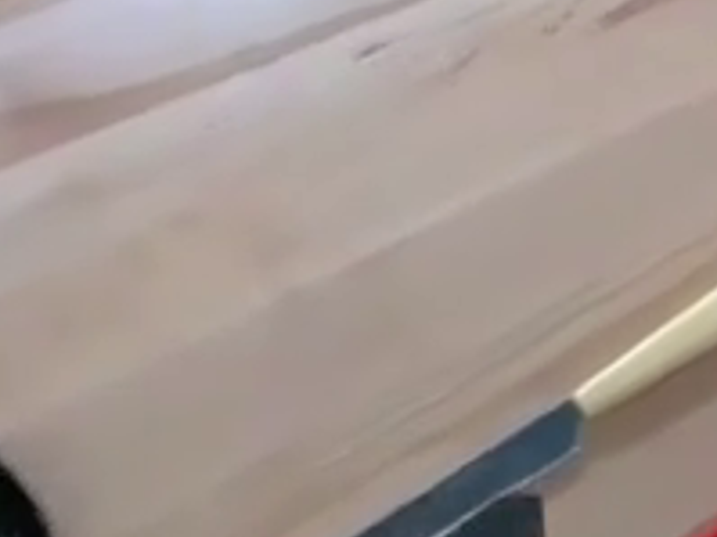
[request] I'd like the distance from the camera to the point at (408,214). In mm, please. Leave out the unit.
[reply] 409
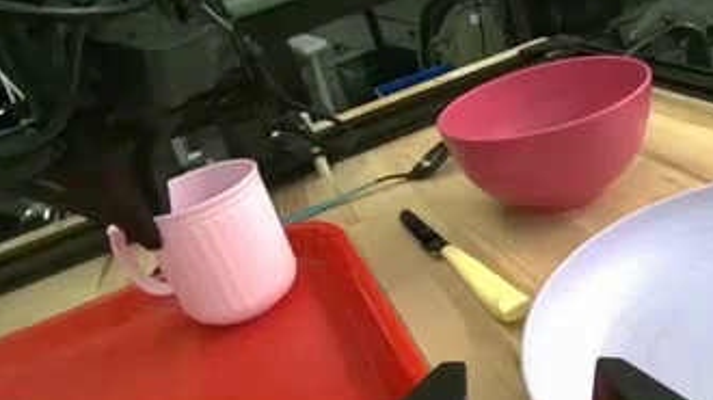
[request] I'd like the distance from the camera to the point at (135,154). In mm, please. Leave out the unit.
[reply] 445
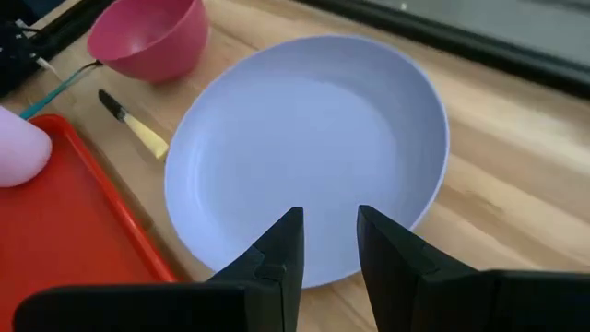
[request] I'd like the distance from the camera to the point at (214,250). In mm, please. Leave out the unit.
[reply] 240
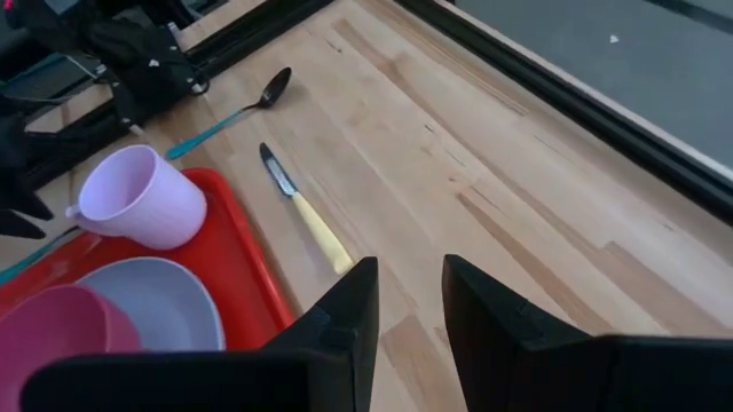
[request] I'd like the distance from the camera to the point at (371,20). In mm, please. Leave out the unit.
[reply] 539
